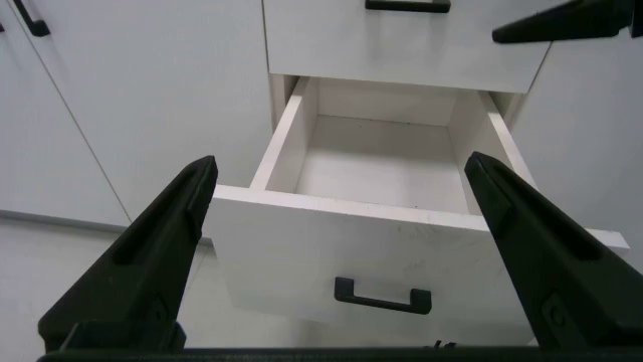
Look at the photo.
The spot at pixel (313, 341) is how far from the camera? 71.7cm
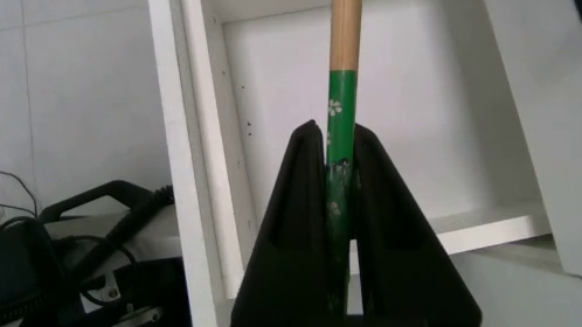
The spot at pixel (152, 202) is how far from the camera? 58.6cm
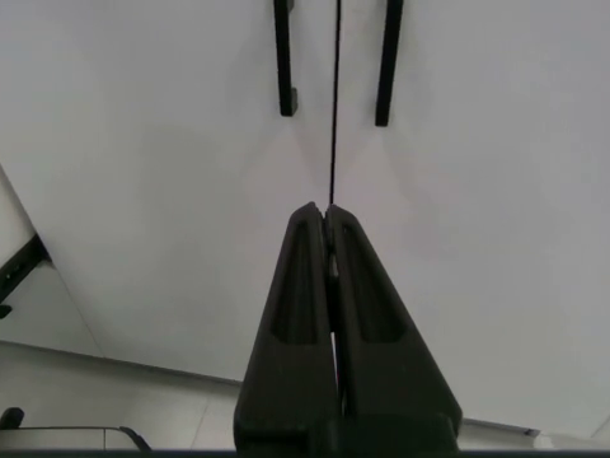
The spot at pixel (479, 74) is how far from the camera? 33.3cm
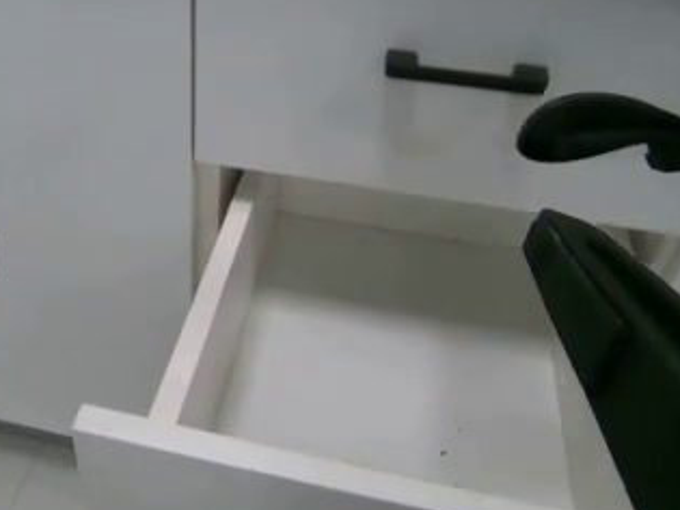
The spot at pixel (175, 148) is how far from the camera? 55.4cm
